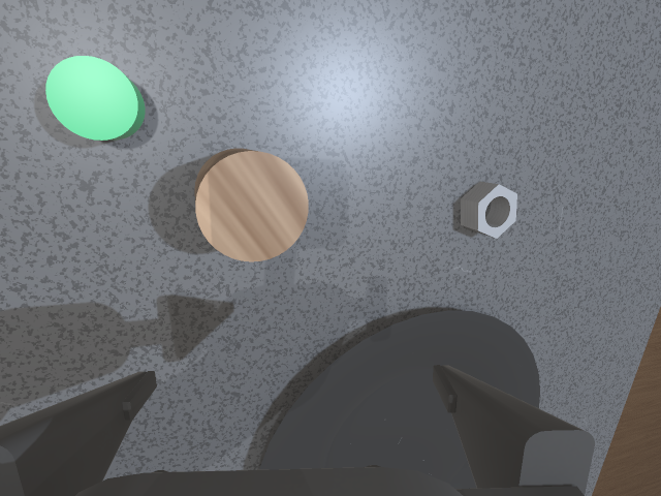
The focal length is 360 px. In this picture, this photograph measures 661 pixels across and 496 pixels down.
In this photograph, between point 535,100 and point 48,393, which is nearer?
point 48,393

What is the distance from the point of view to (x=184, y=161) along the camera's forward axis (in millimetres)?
176

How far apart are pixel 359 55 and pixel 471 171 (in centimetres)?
10.5

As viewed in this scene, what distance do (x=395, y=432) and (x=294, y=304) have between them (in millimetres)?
142

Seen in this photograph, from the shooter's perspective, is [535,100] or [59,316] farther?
[535,100]

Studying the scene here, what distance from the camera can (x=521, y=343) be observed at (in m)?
0.282

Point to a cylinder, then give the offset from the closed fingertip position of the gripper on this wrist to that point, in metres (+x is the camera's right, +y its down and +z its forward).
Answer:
[250,204], offset (-0.022, -0.057, 0.037)

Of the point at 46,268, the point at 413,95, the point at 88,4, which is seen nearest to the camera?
the point at 88,4

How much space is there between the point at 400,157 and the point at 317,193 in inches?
2.23

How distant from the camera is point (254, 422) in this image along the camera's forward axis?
23.2 centimetres

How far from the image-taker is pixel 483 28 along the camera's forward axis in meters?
0.213

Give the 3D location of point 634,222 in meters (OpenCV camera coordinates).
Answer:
(0.270, -0.022, 0.316)

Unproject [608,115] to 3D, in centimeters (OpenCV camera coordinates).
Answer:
(21.0, -10.0, 26.9)

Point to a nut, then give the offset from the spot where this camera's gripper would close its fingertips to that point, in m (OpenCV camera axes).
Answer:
(497, 211), offset (0.127, -0.064, 0.138)

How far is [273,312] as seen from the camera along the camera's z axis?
0.215 metres

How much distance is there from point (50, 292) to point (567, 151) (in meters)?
0.337

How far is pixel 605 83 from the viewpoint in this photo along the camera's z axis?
25.9cm

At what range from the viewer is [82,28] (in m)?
0.148

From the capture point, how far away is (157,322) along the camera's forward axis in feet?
0.632
